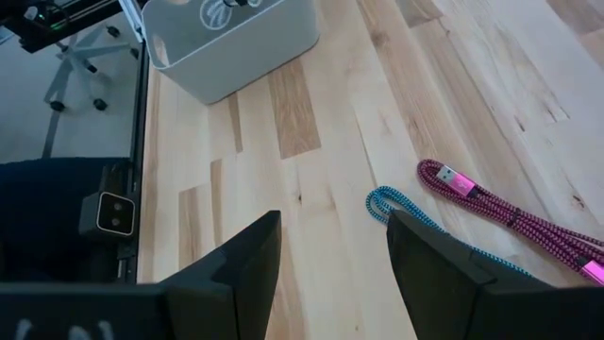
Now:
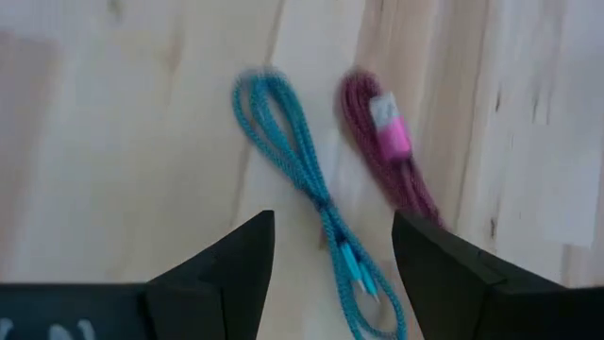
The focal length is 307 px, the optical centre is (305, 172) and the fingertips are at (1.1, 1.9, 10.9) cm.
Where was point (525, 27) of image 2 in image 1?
[507, 77]
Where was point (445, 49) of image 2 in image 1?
[465, 120]
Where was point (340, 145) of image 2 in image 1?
[437, 203]
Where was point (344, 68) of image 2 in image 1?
[414, 164]
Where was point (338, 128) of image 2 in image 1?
[431, 195]
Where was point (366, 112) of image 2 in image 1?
[438, 179]
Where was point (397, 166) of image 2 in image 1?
[474, 196]
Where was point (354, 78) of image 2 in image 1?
[420, 166]
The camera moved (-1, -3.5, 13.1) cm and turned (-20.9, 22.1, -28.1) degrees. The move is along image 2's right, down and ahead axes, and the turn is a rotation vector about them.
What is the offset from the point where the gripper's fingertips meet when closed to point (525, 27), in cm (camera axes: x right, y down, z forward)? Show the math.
In image 1: (507, 77)
Lens distortion: small
Corrected for the turn = (507, 77) rotated by (20.9, -22.1, 28.1) degrees = (427, 50)
Shift in x = 427 - 525 = -98 px
Pixels from centre = 427 - 305 = 122 px
Depth = (focal length * move right - pixels from centre * move ahead) / shift = (307 * (-1) - 122 * 13.1) / (-98) = (-307 - 1598.2) / (-98) = -1905.2 / (-98) = 19.4 cm
Right of the camera ~ 14.1 cm
Down from the camera ~ -9.3 cm
From the fingertips = (right, down, depth) - fingertips = (14.1, -9.3, 19.4) - (1.1, 1.9, 10.9) = (13.0, -11.2, 8.5) cm
Would closing now pinch that exact spot? no
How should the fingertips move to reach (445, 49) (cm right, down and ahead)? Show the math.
In image 1: (465, 120)
Lens distortion: small
Corrected for the turn = (465, 120) rotated by (20.9, -22.1, 28.1) degrees = (376, 66)
Shift in x = 376 - 445 = -69 px
Pixels from centre = 376 - 305 = 71 px
Depth = (focal length * move right - pixels from centre * move ahead) / shift = (307 * (-1) - 71 * 13.1) / (-69) = (-307 - 930.1) / (-69) = -1237.1 / (-69) = 17.9 cm
Right of the camera = (x - centre x) * depth / focal length = (445 - 305) * 17.9 / 307 = 8.2 cm
Down from the camera = (y - centre y) * depth / focal length = (49 - 172) * 17.9 / 307 = -7.2 cm
From the fingertips = (right, down, depth) - fingertips = (8.2, -7.2, 17.9) - (1.1, 1.9, 10.9) = (7.1, -9.1, 7.0) cm
Would closing now pinch that exact spot? no
